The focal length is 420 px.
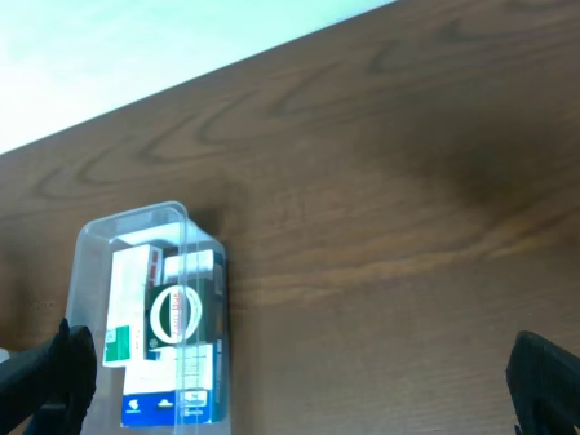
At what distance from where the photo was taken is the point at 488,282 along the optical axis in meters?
0.37

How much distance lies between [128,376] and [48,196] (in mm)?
352

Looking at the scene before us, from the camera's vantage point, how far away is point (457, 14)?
485 millimetres

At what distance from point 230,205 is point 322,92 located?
0.592 ft

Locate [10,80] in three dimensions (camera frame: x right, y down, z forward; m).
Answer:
(-0.380, -0.187, 0.572)

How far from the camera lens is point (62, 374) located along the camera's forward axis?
85mm

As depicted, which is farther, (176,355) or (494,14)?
(494,14)

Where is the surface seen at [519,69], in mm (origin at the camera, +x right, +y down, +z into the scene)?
(244, -158, 433)

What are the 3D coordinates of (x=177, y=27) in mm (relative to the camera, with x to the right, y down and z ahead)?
(-141, -239, 525)

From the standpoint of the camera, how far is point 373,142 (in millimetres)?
466

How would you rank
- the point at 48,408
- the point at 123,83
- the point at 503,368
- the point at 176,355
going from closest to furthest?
1. the point at 48,408
2. the point at 503,368
3. the point at 176,355
4. the point at 123,83

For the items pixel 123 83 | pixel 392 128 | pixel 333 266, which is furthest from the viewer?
pixel 123 83

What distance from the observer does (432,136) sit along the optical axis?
44.4 cm

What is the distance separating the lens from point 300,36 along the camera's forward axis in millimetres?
562

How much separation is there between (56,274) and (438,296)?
0.49 meters

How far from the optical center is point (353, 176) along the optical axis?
462mm

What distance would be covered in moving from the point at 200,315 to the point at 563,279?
330 mm

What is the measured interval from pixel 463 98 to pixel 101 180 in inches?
19.34

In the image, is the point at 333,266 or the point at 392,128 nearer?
the point at 333,266

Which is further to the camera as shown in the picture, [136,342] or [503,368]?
[136,342]

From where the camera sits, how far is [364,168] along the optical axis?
1.508 feet

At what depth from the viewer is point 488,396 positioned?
34.5 centimetres

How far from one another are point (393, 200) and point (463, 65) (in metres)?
0.18
